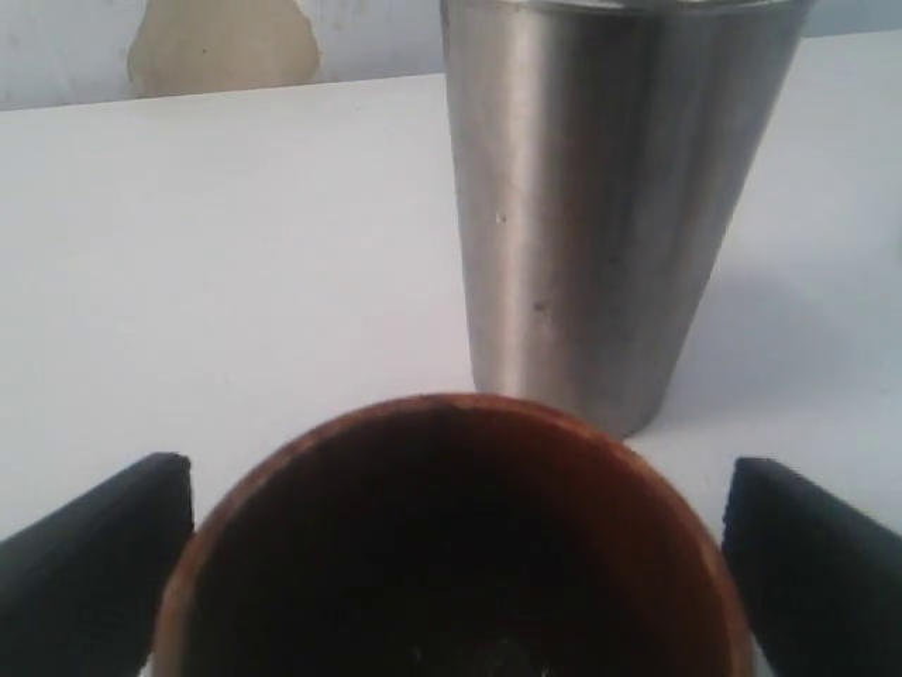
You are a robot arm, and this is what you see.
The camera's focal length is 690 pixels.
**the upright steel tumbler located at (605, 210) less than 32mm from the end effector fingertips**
Nope

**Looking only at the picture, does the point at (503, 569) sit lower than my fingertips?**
Yep

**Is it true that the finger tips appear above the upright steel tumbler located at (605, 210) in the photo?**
Nope

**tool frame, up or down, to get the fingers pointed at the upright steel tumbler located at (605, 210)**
Up

